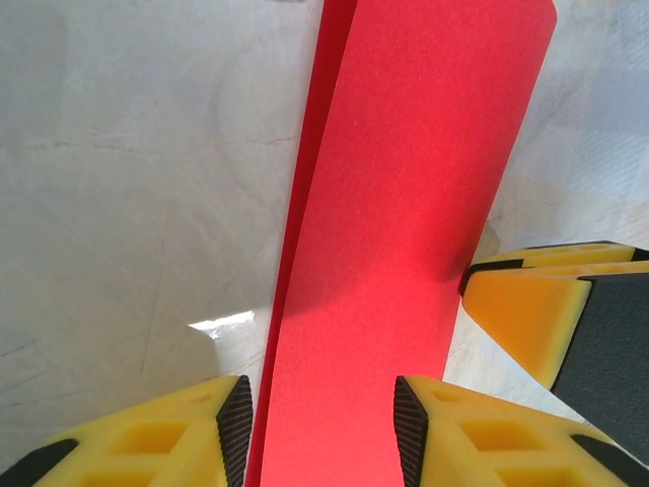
Query: The point at (150,80) and the point at (339,415): which of them is farther from the lens?
Result: The point at (339,415).
Query: So which is further, the point at (481,403) or the point at (469,322)?
Result: The point at (469,322).
Query: What's the camera's distance to the point at (550,99)?
Result: 16.4 cm.
Query: From the point at (493,224), how far is the point at (339,415)?
Result: 9.8 cm.
Query: Less than 11 cm between the lens and the point at (198,76)? Write 1 for yes and 0 for no.
Result: 1
Query: How far would I have to move to get from the point at (469,322) to the point at (550,99) in a straight line?
Result: 10.0 cm.
Query: For this image, determine the depth of the point at (493,224).
Result: 16.5 cm.
